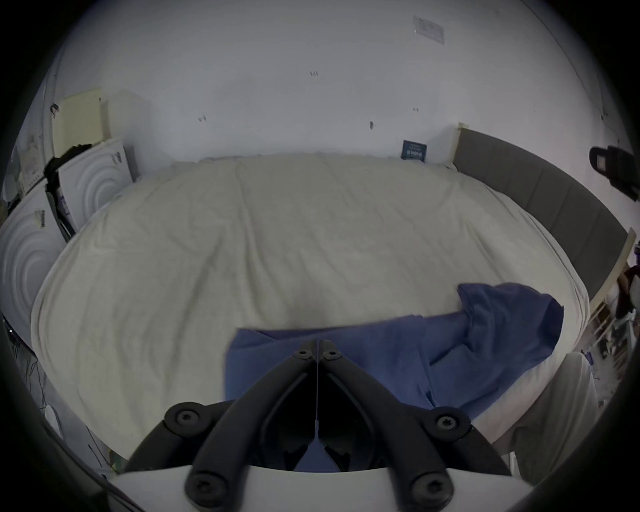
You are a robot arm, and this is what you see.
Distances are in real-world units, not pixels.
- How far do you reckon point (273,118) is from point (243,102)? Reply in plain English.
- Approximately 205 mm.
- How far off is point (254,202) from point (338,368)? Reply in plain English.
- 401 mm or so.
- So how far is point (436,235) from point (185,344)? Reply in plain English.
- That's roughly 458 mm.
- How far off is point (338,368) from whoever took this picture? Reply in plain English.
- 76 mm.
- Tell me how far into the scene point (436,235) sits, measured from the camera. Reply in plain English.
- 347 mm from the camera.
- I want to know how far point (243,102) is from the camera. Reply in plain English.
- The camera is 759 mm from point (243,102).
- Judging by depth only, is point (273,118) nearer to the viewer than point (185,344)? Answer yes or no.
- No.
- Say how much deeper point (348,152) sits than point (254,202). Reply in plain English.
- Around 610 mm, I think.
